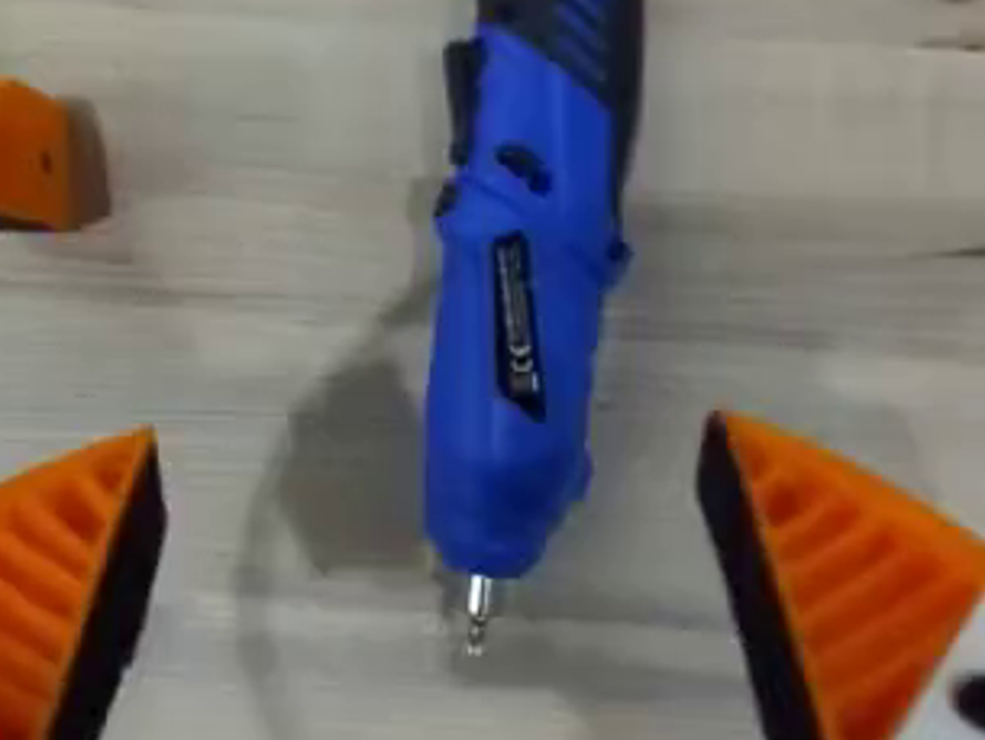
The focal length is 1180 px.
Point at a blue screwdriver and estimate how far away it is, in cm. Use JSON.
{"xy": [544, 75], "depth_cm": 32.2}
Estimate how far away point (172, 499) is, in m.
0.374
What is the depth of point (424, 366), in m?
0.366
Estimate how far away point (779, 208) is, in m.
0.358
